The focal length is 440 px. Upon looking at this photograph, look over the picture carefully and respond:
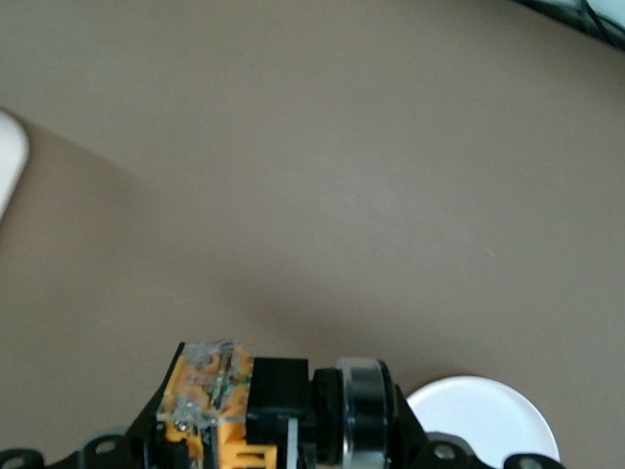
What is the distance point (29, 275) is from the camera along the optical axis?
53.4cm

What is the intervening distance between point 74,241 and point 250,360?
0.480m

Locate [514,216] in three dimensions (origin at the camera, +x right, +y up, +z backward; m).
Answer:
(0.223, 0.019, -0.486)

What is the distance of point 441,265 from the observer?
491 mm

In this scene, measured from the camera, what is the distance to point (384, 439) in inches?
4.75

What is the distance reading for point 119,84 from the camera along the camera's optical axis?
0.534 meters

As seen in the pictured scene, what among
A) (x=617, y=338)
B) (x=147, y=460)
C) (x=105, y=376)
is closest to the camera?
(x=147, y=460)

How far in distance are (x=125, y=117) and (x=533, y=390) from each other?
0.563 m

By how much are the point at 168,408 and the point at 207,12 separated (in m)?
0.522

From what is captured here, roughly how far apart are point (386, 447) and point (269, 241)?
1.305 feet

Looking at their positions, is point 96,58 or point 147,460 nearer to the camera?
point 147,460

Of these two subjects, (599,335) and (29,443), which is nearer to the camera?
(599,335)

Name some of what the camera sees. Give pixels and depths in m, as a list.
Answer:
- switch (254,422): 0.113 m
- plate (483,415): 0.477 m

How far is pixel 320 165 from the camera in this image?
1.665 feet

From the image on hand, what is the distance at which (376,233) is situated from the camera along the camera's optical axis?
0.499 meters

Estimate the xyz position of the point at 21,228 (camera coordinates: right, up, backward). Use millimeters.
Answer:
(-356, 8, -537)

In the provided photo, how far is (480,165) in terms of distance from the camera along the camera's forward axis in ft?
1.613

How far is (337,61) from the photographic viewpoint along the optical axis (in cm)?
51.1
